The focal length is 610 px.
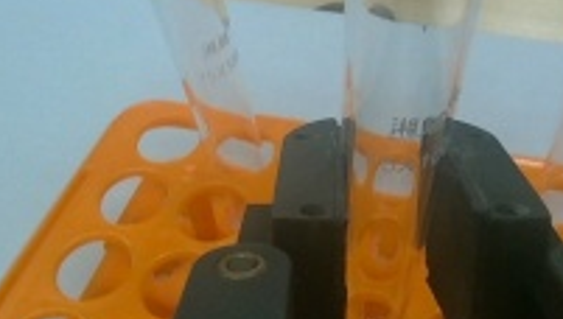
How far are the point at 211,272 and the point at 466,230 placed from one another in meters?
0.034

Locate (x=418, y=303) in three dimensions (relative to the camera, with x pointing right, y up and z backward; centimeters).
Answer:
(3.0, -3.2, -13.0)

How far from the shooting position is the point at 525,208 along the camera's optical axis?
0.075 meters

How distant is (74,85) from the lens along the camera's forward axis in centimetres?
27.7

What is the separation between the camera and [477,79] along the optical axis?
260 millimetres

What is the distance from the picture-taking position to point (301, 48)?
28.2 centimetres

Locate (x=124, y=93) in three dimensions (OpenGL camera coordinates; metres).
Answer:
(-0.066, 0.028, -0.270)

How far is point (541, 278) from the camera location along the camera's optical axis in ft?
0.241

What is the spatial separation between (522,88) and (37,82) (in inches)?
8.33

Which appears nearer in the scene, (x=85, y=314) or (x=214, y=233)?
(x=85, y=314)

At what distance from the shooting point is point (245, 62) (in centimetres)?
27.9

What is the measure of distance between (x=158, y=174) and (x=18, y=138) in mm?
113

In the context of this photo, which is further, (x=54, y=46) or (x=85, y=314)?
(x=54, y=46)

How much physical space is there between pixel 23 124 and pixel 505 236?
0.759 ft

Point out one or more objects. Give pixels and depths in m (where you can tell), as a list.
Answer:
- clear glass test tube (418, 12)
- orange rack (113, 250): 0.158 m

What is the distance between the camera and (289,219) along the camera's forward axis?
0.080 meters

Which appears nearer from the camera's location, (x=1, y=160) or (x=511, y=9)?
(x=1, y=160)

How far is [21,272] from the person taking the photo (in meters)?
0.152
